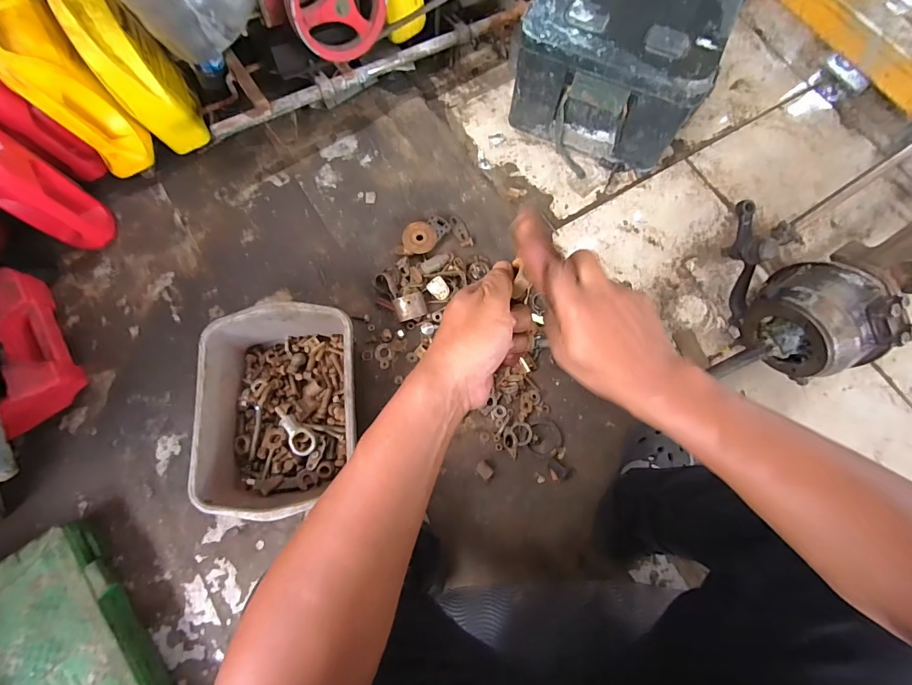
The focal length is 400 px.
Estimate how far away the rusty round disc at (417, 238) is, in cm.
86.5
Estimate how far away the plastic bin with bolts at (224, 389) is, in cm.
73.3
